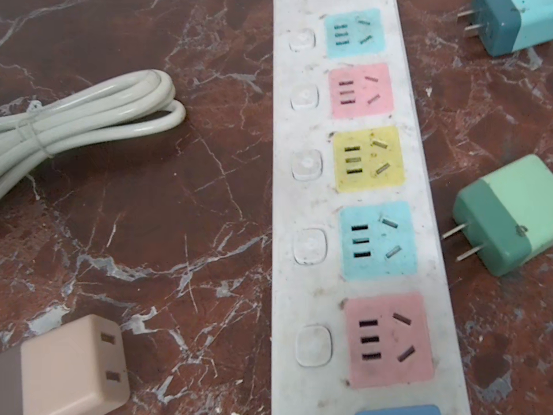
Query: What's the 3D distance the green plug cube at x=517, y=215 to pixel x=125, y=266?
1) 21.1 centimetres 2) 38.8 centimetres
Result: 1
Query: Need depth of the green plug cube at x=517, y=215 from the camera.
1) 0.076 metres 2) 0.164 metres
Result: 2
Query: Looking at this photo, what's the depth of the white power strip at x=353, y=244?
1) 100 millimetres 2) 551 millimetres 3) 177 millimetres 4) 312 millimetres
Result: 3
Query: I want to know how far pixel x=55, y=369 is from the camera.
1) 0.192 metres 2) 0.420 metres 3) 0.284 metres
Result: 1
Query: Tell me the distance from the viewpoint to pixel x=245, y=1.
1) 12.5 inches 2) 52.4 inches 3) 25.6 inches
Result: 1
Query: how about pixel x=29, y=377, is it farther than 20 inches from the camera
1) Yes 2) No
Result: 2
